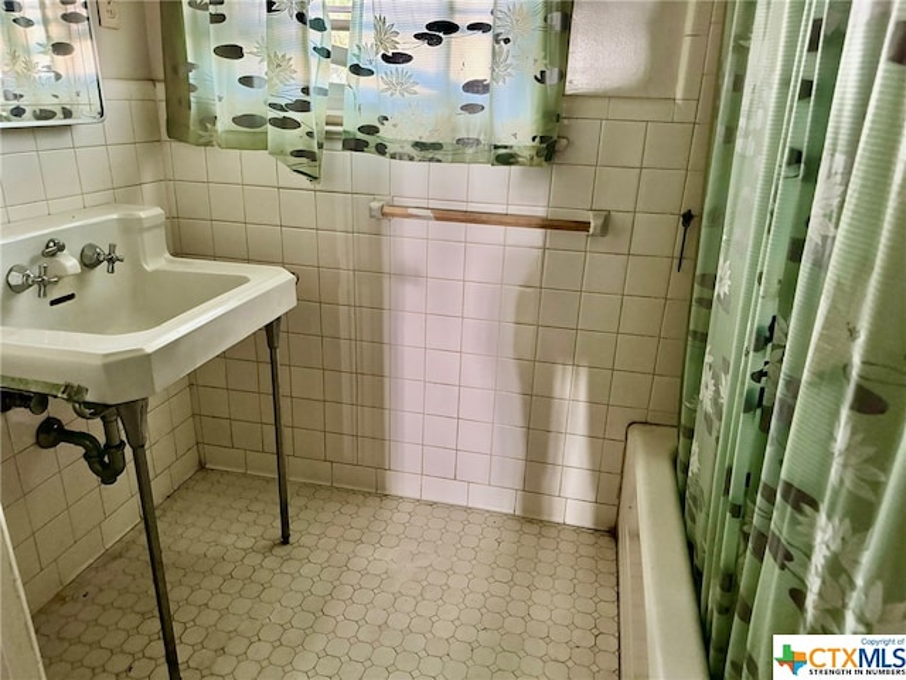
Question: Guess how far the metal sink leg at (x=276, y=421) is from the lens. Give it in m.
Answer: About 2.406 m

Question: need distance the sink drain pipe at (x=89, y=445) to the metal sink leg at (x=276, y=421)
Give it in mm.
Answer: About 522 mm

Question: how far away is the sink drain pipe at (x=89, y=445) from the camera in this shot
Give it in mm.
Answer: About 2053 mm

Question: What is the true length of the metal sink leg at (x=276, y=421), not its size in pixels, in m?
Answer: About 0.614 m

